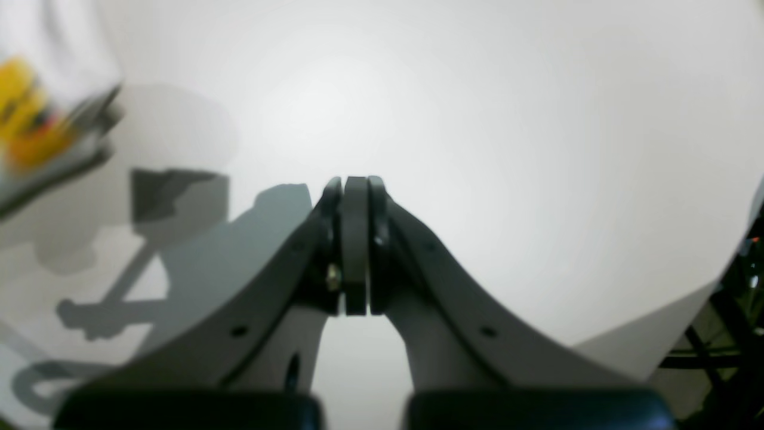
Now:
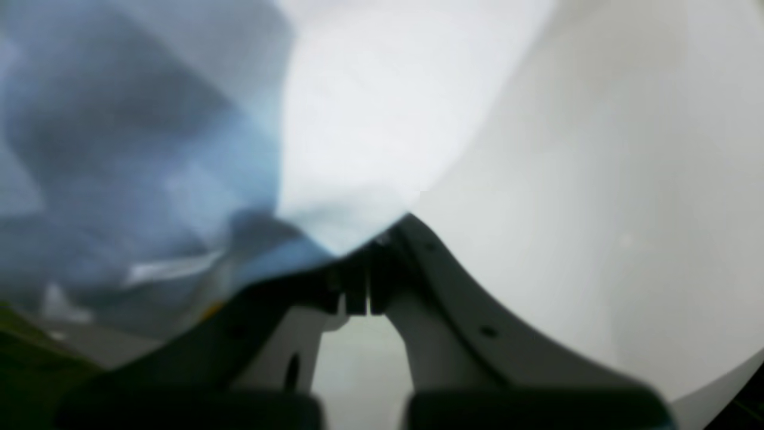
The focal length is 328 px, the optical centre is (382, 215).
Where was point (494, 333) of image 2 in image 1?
on the gripper
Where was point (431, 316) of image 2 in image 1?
on the gripper
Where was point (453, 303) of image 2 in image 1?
on the gripper
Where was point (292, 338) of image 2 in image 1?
on the gripper
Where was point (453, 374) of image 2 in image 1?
on the gripper
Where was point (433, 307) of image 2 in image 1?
on the gripper
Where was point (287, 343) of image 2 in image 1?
on the gripper
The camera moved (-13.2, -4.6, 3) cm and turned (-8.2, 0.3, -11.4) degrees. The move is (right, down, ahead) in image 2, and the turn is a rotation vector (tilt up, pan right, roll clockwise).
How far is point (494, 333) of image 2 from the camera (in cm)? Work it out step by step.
Same point in image 1: it moves with the camera, so can't triangulate
Estimated depth ≈ 5.8 cm
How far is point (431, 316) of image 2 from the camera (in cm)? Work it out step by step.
Same point in image 1: it moves with the camera, so can't triangulate
Estimated depth ≈ 6.8 cm
